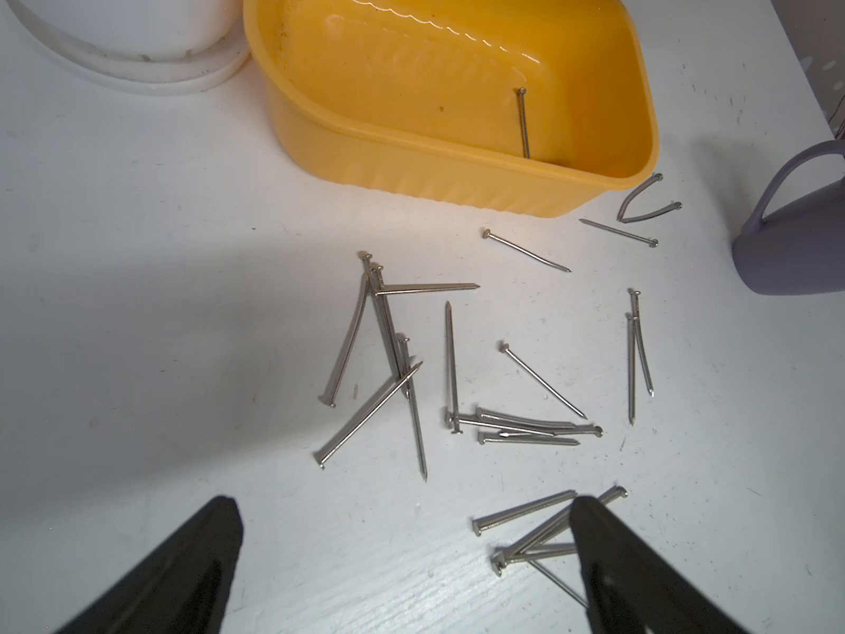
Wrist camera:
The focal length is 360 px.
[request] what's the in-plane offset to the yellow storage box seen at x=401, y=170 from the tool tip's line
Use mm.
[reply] 4 millimetres to the left and 64 millimetres up, roughly.
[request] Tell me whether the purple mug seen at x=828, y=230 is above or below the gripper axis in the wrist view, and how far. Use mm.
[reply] 19 millimetres up in the tool frame.
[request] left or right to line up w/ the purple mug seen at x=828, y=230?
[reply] The answer is right.
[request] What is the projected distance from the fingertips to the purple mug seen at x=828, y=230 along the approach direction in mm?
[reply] Around 197 millimetres forward.
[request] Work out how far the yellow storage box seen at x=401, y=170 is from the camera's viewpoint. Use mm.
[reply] Depth: 196 millimetres.
